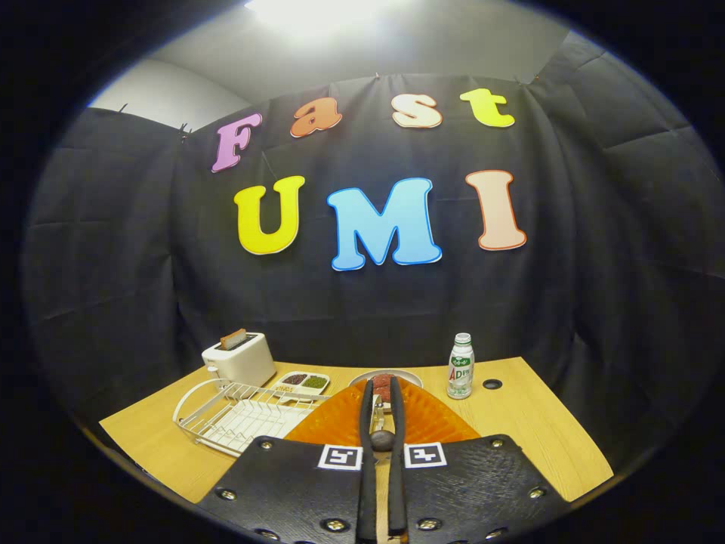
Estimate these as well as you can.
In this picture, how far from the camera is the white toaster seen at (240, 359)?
23.0 in.
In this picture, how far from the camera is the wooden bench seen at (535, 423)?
12.6 in.
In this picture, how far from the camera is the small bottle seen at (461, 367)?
19.4 in.
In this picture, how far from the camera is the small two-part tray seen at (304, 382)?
26.1 in.
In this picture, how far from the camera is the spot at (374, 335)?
31.5 in.
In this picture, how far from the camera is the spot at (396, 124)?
29.6 in.
